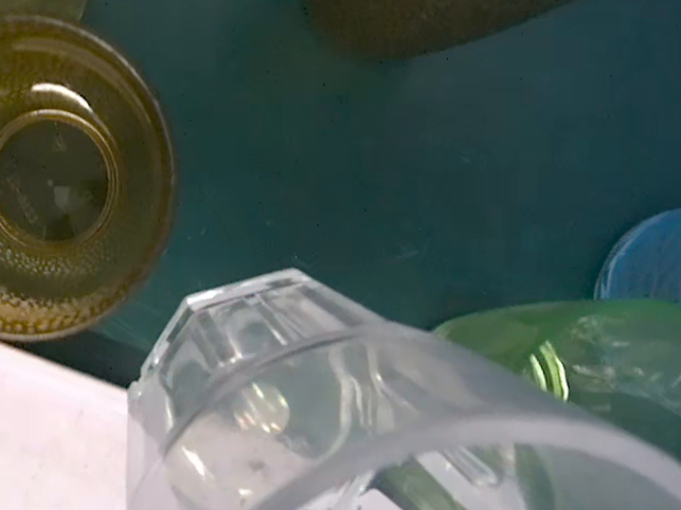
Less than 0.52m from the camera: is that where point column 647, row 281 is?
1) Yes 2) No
1) Yes

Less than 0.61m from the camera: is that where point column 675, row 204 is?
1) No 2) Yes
2) Yes

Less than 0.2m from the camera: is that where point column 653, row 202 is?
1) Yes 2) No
2) No

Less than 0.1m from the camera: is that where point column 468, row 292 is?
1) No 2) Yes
1) No

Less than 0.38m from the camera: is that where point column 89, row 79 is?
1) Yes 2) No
1) Yes

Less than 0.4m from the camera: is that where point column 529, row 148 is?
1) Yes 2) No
1) Yes

